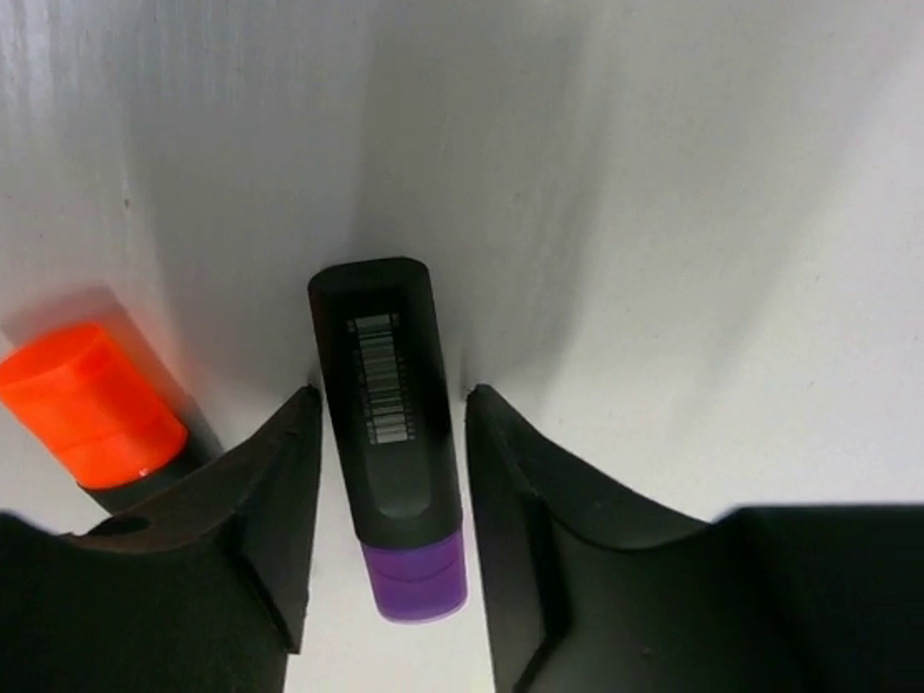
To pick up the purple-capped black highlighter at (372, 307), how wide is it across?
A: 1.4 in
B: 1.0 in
B
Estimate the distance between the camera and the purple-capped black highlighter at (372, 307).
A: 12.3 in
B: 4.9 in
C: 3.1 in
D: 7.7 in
B
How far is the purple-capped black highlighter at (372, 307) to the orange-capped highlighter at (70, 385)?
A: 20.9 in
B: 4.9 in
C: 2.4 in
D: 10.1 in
C
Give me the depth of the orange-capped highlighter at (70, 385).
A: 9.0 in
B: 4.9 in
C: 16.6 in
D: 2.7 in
B
